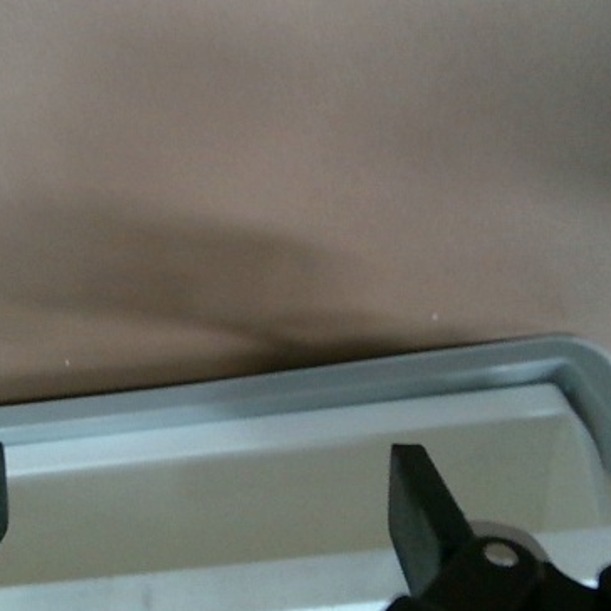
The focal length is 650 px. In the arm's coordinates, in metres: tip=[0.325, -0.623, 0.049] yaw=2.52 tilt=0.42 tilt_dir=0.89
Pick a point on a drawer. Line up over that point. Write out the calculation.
Drawer: at (200, 455)
Spot straight below the gripper: (197, 481)
Gap right in the picture ≈ -0.002 m
Gap up in the picture ≈ -0.023 m (measured in the arm's xy plane; from this camera angle, the point appears above the landing spot)
Picture right, in the arm's axes = (cos(yaw), sin(yaw)) = (cos(2.52), sin(2.52)) = (-0.813, 0.582)
Picture up, in the arm's axes = (-sin(yaw), cos(yaw)) = (-0.582, -0.813)
Move = gap right × picture right + gap up × picture up = -0.002 × (-0.813, 0.582) + (-0.023) × (-0.582, -0.813) = (0.015, 0.018) m
New position = tip + move = (0.325, -0.623) + (0.015, 0.018) = (0.340, -0.605) m
Distance to move = √(0.015² + 0.018²) = 0.023 m
Lined up to begin with (within 0.02 m)? 0.023 ≥ 0.02, so no
